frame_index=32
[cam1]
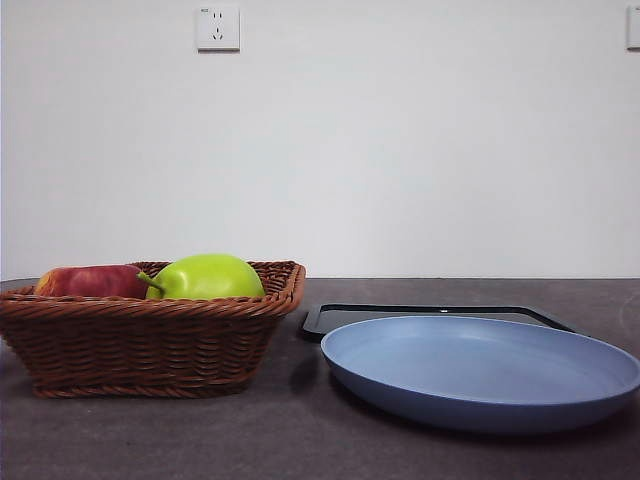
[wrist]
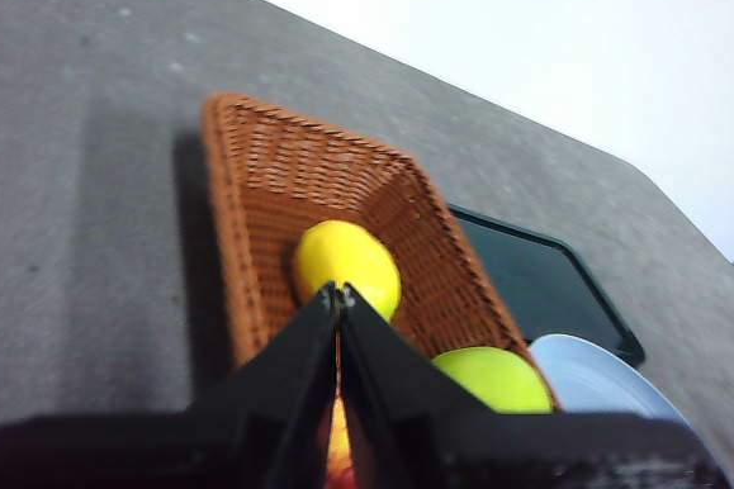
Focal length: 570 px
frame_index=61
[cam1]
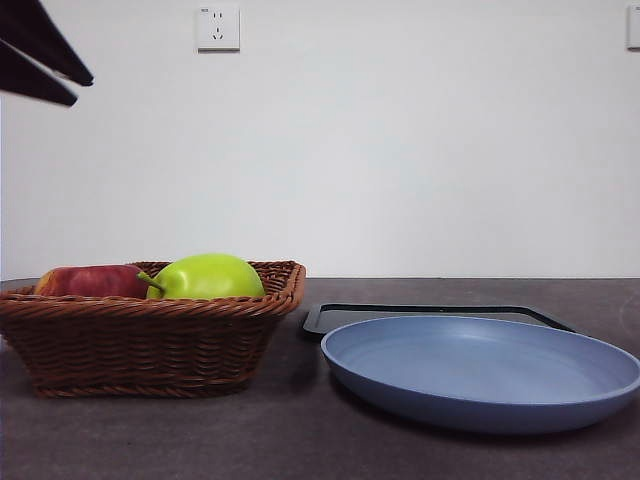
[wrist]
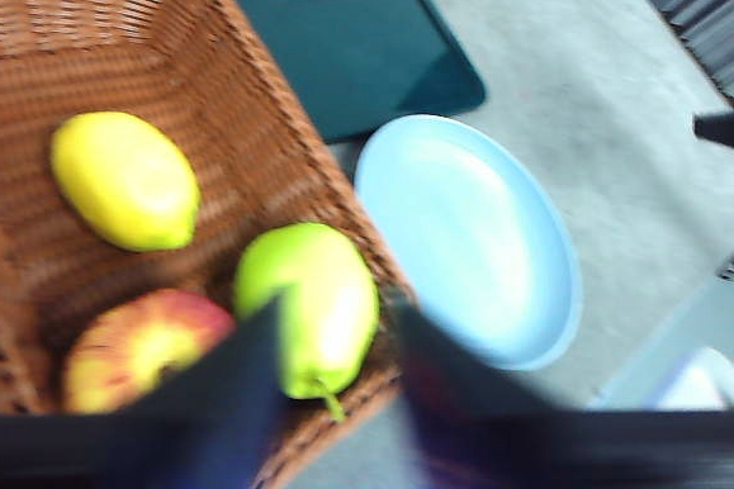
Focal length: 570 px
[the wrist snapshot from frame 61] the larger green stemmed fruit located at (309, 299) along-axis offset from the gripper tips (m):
0.11
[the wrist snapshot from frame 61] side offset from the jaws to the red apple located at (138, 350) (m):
0.07 left
